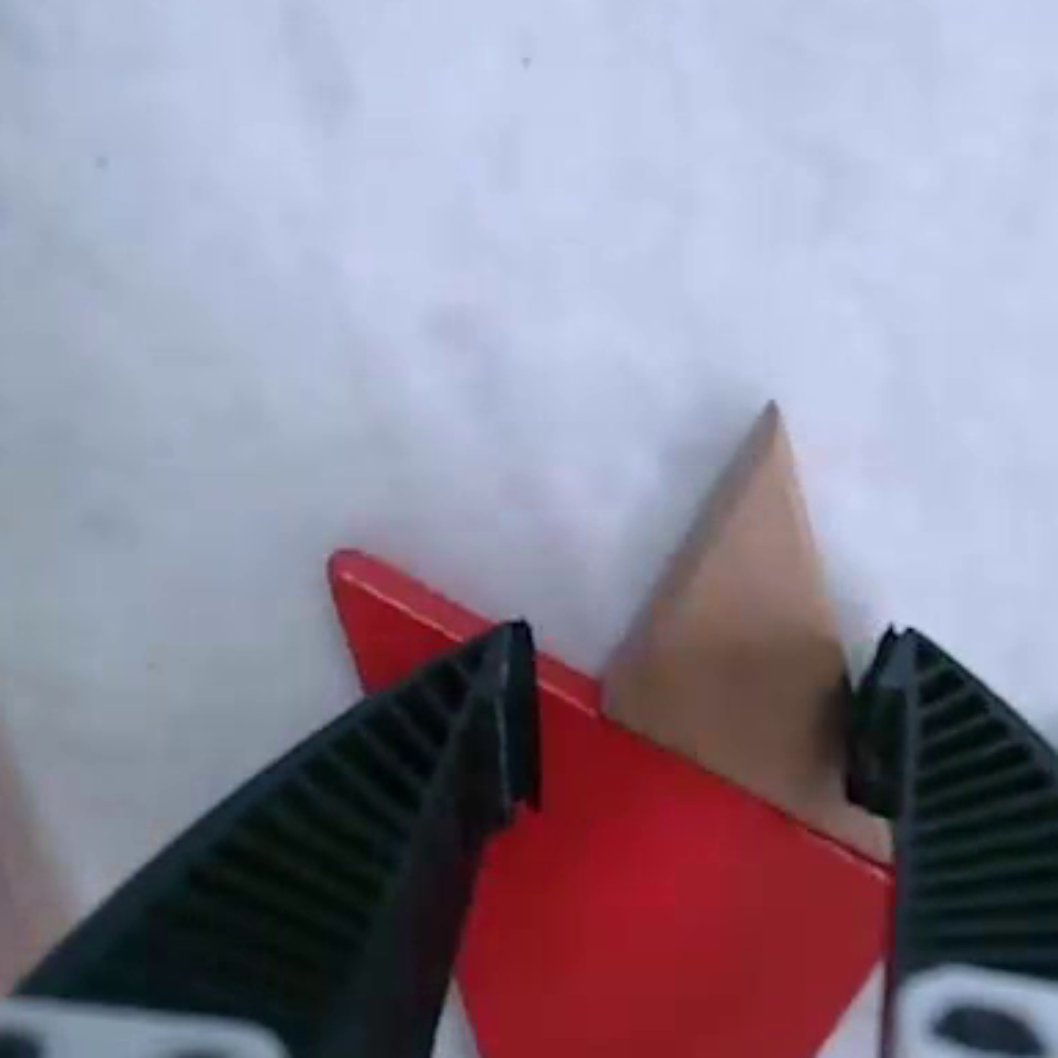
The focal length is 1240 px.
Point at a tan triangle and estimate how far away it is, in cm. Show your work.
Position in the image: (739, 604)
Edges: (601, 683), (841, 630)
Span in pixels = √((841 − 601)² + (683 − 630)²) = 246 px
True span ≈ 2.5 cm
Depth = focal length × true span ÷ span in pixels = 1240 × 2.5 ÷ 246 = 12.6 cm
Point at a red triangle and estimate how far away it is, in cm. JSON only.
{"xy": [670, 907], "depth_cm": 13.2}
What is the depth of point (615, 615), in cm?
12.8
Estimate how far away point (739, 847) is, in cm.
12.9
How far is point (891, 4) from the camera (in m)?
0.111
